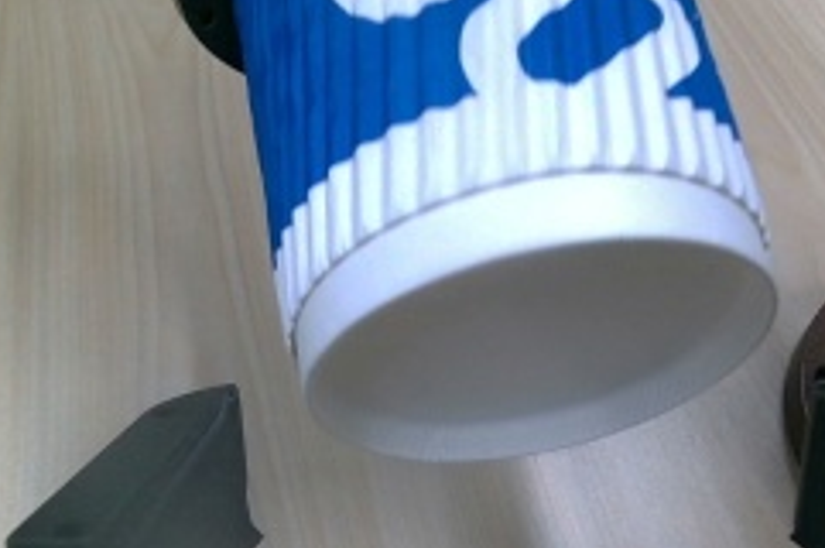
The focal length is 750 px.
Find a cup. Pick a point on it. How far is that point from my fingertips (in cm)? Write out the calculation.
Where the fingertips would meet: at (516, 422), depth ~ 11.2 cm
Cup: at (522, 251), depth ~ 6.4 cm
Ahead = object depth - fingertip depth = 6.4 - 11.2 = -4.8 cm
Right of the fingertips ~ -0.3 cm
Down from the fingertips ~ -1.7 cm
Total distance = sqrt(ahead**2 + right**2 + down**2) = sqrt((-4.8)**2 + (-0.3)**2 + (-1.7)**2) = 5.1 cm
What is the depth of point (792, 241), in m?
0.22
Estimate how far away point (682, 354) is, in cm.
9.1
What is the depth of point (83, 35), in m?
0.27
